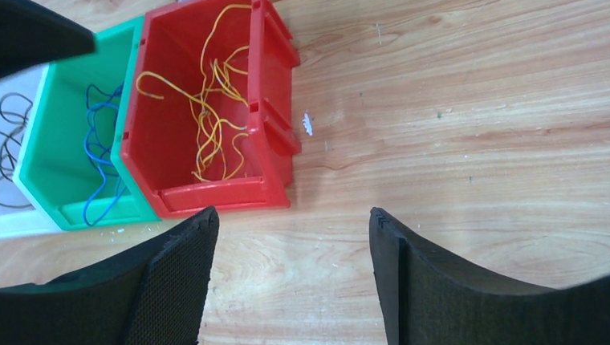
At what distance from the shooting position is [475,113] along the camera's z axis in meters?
0.251

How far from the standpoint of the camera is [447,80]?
26.6 cm

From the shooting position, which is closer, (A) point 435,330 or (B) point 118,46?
(A) point 435,330

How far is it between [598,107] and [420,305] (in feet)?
0.747

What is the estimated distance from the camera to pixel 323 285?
25.5 cm

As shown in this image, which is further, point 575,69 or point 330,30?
point 330,30

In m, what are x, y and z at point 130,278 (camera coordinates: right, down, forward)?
(-0.038, 0.023, 0.075)

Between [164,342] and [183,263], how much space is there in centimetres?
2.2

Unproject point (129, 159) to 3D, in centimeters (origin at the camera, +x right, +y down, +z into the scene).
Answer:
(-13.3, -1.0, 26.3)

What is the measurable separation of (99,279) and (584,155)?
267mm

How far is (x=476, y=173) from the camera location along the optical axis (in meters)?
0.238

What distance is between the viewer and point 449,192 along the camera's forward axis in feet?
0.792

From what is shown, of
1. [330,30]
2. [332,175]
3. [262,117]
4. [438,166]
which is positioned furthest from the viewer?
[330,30]

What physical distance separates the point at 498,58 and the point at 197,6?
246 mm

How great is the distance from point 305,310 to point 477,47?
0.240 m

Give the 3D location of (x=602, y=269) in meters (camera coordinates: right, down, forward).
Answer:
(0.172, 0.056, 0.196)

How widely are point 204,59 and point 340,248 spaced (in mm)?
236

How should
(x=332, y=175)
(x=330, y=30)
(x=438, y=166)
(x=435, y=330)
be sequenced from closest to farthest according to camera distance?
(x=435, y=330) < (x=438, y=166) < (x=332, y=175) < (x=330, y=30)

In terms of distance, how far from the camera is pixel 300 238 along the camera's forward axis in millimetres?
273

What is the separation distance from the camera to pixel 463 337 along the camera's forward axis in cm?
6.1

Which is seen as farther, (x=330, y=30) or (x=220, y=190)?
(x=330, y=30)

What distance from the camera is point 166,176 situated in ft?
0.966

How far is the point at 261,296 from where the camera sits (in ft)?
0.890
